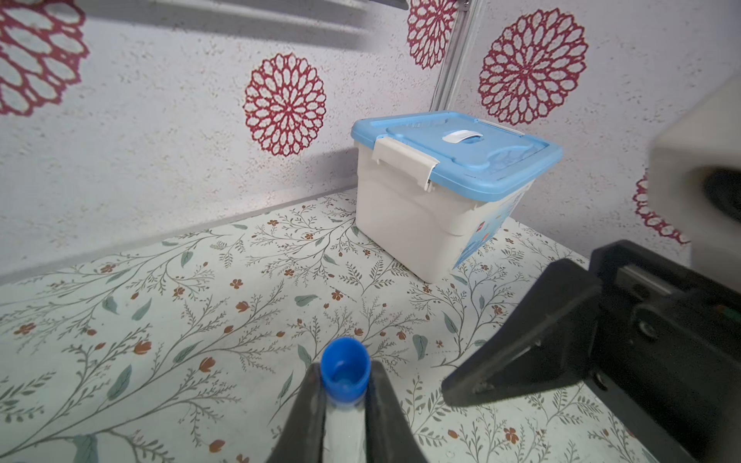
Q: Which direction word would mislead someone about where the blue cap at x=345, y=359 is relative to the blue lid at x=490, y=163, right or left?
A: Right
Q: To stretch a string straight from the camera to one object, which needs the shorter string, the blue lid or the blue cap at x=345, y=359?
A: The blue cap
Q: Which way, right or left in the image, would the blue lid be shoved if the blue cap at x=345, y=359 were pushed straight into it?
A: Right
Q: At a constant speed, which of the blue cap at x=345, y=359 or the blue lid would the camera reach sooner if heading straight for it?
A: The blue cap
